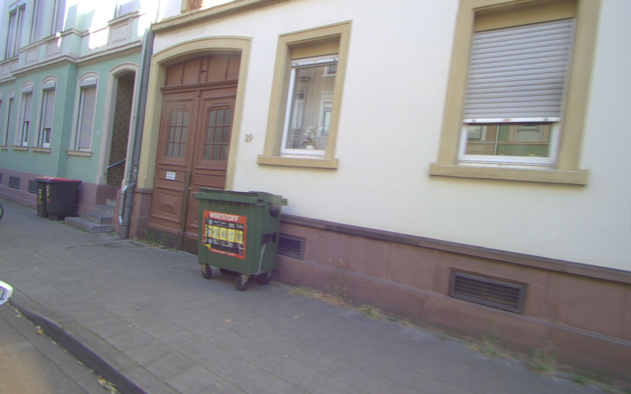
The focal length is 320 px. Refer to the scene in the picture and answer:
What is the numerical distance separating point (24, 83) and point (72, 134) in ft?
13.0

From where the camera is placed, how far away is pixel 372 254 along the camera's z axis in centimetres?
435

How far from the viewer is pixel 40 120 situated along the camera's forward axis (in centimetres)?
1040

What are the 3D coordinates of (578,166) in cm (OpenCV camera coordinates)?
(265, -39, 328)

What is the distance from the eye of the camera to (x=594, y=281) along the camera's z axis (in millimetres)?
3137

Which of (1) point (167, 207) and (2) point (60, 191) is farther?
(2) point (60, 191)

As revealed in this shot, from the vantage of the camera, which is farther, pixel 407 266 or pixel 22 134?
pixel 22 134

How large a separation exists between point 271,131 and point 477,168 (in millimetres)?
3223

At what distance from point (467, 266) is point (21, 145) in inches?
577

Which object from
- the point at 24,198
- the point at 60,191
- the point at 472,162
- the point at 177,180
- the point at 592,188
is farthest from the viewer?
the point at 24,198

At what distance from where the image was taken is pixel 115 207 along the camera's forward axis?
27.5 ft

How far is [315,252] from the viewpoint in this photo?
4826mm

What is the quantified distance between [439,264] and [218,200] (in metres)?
3.06

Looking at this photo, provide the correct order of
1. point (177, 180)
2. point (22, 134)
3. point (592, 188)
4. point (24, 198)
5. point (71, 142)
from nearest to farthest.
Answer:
1. point (592, 188)
2. point (177, 180)
3. point (71, 142)
4. point (24, 198)
5. point (22, 134)

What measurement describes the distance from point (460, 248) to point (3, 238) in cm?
783

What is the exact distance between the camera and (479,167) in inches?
157

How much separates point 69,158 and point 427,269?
34.5 feet

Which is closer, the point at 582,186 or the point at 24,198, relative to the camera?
the point at 582,186

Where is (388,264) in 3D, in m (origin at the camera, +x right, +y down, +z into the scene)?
(0.93, 0.74, 4.20)

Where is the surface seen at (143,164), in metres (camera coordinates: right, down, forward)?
(-3.94, -0.90, 7.36)

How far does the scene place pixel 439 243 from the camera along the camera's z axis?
3.89 metres

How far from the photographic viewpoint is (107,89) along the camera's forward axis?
28.0ft

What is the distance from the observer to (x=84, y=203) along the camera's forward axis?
8770 mm
